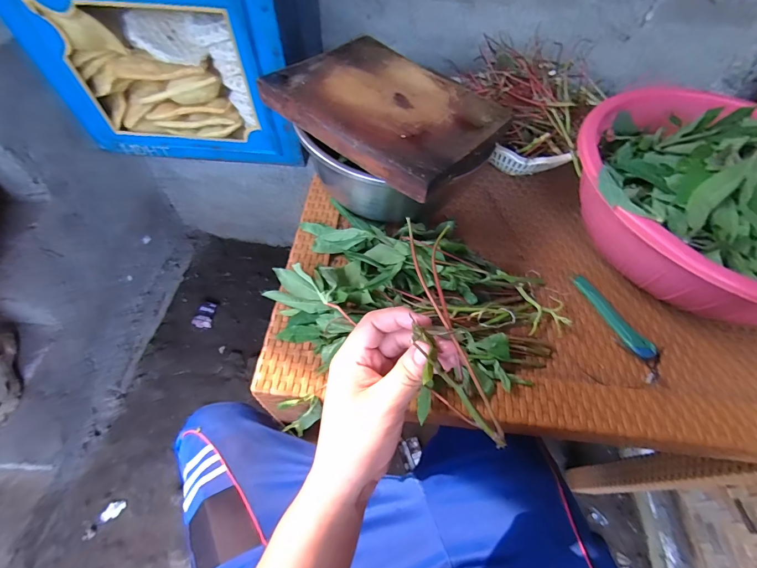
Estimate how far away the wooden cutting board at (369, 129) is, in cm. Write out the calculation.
Opposite edges: (264, 75), (442, 186)
Actual size ≈ 30.4 cm
Size in pixels = √((442 - 264)² + (186 - 75)²) = 210 px
Focal length ≈ 360 px
Distance from the camera = focal length · actual size / size in pixels = 360 · 30.4 / 210 = 52.1 cm
